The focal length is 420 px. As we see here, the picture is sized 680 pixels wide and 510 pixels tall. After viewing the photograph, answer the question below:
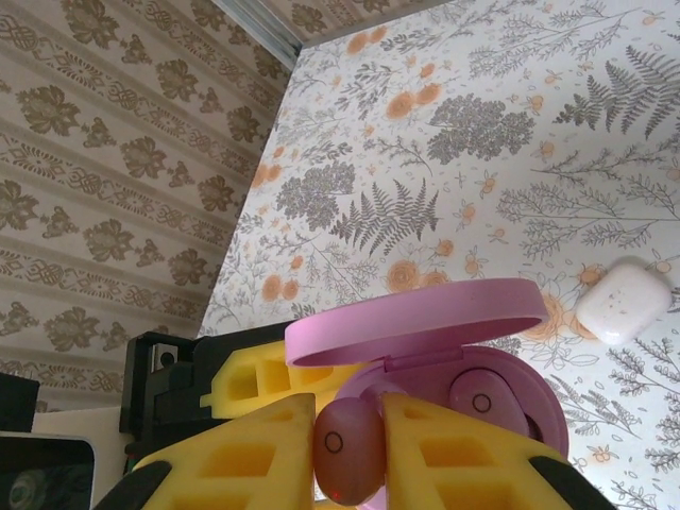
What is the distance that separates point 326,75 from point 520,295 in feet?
2.209

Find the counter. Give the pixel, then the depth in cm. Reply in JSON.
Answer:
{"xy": [510, 159], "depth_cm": 42.1}

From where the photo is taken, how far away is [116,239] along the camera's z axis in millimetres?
641

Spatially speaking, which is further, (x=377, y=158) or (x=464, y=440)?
(x=377, y=158)

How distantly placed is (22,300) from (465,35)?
68.5 cm

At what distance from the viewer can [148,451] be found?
137 millimetres

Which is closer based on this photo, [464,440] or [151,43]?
[464,440]

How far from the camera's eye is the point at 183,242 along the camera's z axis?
72.0cm

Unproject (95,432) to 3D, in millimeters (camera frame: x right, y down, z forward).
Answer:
(-84, 60, 138)

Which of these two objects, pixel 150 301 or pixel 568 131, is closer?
pixel 568 131

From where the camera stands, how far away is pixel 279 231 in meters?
0.624

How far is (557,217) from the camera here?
0.373m

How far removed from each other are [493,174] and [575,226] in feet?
0.331

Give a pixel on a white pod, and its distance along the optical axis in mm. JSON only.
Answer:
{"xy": [626, 303], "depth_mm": 301}

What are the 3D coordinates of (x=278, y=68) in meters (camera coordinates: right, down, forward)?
(-0.127, -0.368, 0.816)

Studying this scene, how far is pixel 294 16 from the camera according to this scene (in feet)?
2.440

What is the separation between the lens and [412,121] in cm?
52.4

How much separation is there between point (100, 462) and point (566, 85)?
0.470 m

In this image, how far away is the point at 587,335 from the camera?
329 millimetres
